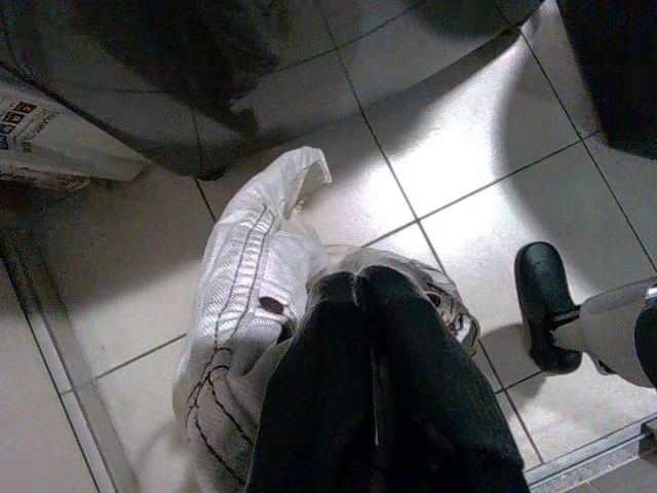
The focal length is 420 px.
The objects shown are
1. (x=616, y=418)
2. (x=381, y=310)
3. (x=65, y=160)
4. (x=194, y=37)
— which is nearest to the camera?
(x=381, y=310)

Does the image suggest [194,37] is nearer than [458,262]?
Yes

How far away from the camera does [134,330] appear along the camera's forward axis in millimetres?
639

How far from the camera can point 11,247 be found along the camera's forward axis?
607 millimetres

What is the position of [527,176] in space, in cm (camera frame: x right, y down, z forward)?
(30.1, -10.8, 63.5)

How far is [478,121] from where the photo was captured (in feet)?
2.092

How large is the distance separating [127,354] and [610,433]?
73.6 centimetres

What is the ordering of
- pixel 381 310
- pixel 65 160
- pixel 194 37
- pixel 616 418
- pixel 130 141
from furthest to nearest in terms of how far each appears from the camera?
pixel 616 418 → pixel 65 160 → pixel 130 141 → pixel 194 37 → pixel 381 310

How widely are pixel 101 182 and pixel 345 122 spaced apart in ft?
1.277

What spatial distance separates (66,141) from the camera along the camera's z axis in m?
0.469

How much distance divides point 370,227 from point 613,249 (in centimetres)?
37.5

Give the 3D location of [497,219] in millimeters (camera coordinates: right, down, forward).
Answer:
(254, -41, 633)

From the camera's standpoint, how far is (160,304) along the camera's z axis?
640 mm

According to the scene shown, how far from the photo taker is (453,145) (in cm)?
63.7

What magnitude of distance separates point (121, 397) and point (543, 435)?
0.643 m

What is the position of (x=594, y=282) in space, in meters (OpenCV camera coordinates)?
(0.401, 0.056, 0.625)

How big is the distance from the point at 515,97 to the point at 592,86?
122mm

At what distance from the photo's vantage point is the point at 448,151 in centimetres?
63.7

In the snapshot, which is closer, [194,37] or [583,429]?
[194,37]

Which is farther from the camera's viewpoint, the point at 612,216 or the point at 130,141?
the point at 612,216

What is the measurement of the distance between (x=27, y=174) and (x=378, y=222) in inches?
18.48

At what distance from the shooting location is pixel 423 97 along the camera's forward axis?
63.9 centimetres

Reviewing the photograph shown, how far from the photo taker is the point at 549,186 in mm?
634
